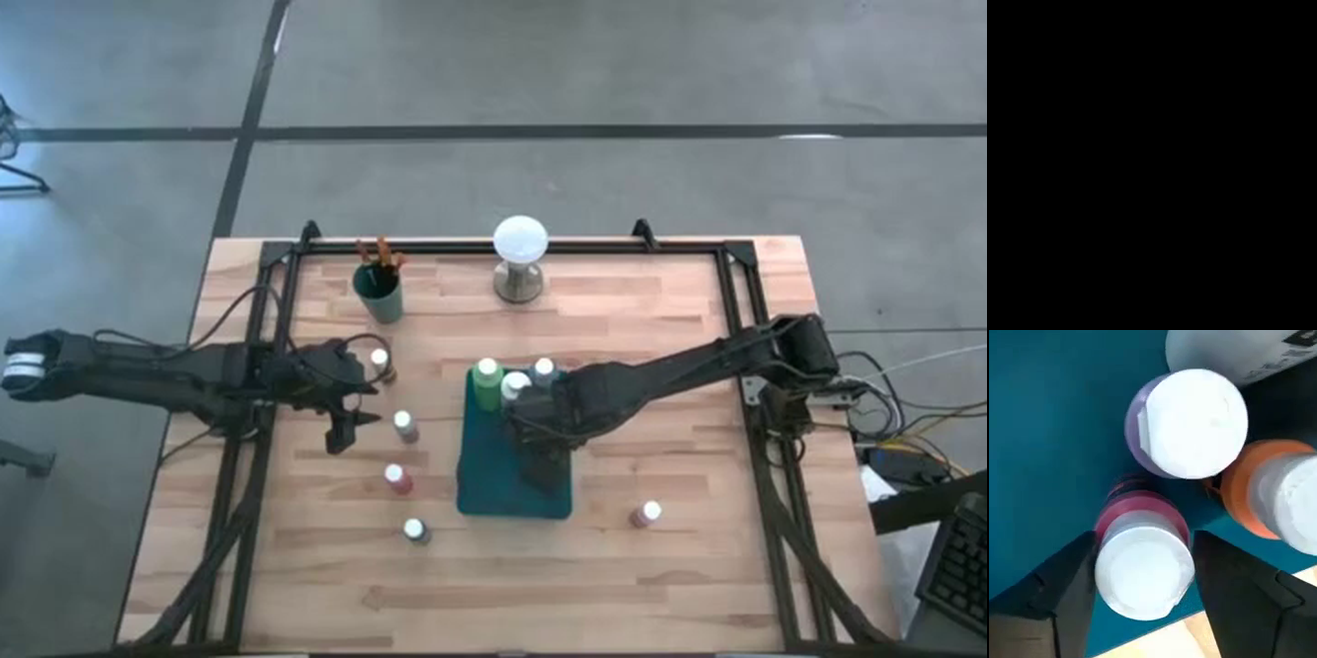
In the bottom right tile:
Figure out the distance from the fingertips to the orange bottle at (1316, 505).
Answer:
about 5.1cm
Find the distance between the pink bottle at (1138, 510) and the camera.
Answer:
about 10.2cm
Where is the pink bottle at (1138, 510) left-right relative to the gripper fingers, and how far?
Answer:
left 0.5cm
